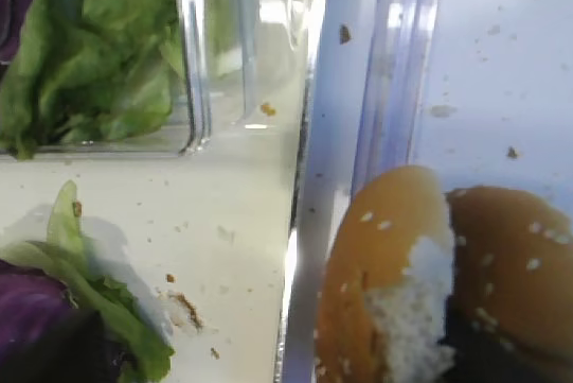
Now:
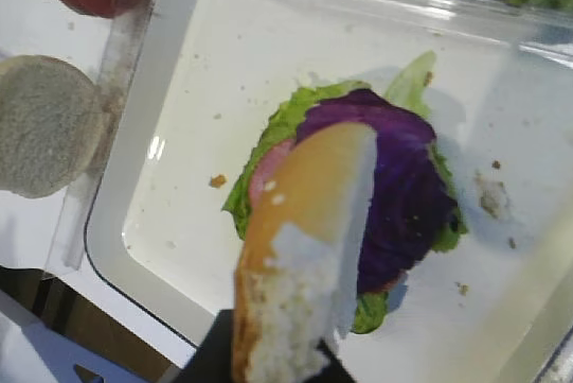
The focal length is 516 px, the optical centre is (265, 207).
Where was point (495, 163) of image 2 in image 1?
[168, 277]
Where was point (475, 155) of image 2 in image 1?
[148, 274]
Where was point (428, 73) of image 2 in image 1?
[74, 204]
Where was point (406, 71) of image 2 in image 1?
[55, 207]
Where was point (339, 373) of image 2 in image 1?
on the gripper
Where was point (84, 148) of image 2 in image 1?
out of view
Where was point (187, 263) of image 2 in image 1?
out of view
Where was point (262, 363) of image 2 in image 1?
moved
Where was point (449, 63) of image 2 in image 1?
[90, 188]
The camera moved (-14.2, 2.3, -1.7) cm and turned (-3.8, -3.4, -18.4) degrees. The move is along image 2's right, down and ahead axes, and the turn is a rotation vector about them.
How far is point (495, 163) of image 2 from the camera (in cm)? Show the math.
In image 1: (168, 277)
Lens distortion: small
With the camera's turn undone = (168, 277) rotated by (3.8, 3.4, 18.4) degrees = (188, 214)
Shift in x = 188 - 495 = -307 px
Pixels from centre = 188 - 265 = -77 px
Depth = (focal length × move right - pixels from centre × move ahead) / shift = (516 × (-14.2) - (-77) × (-1.7)) / (-307) = (-7327.2 - 130.9) / (-307) = -7458.1 / (-307) = 24.3 cm
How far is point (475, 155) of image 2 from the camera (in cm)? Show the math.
In image 1: (148, 274)
Lens distortion: small
With the camera's turn undone = (148, 274) rotated by (3.8, 3.4, 18.4) degrees = (170, 205)
Shift in x = 170 - 475 = -305 px
Pixels from centre = 170 - 265 = -95 px
Depth = (focal length × move right - pixels from centre × move ahead) / shift = (516 × (-14.2) - (-95) × (-1.7)) / (-305) = (-7327.2 - 161.5) / (-305) = -7488.7 / (-305) = 24.6 cm
